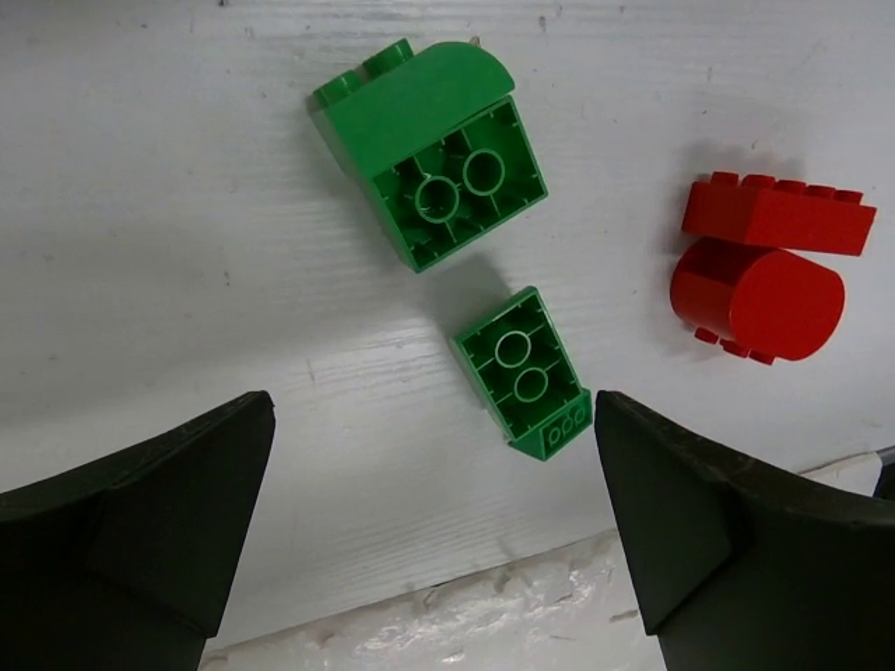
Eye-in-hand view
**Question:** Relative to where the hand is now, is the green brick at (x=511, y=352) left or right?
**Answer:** I'm going with right.

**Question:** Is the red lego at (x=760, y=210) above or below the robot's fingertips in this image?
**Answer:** In the image, the red lego at (x=760, y=210) is above the robot's fingertips.

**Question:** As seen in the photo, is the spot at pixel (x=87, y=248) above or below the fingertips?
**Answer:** In the photo, the spot at pixel (x=87, y=248) is above the fingertips.

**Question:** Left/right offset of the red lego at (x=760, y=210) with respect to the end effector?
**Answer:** 11 centimeters right, approximately.

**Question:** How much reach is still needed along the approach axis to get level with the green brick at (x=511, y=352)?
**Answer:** Roughly 3 centimeters.

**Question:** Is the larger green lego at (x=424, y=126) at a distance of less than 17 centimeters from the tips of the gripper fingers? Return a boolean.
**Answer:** True

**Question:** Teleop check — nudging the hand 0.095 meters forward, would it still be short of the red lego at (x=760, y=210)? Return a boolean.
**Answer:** False

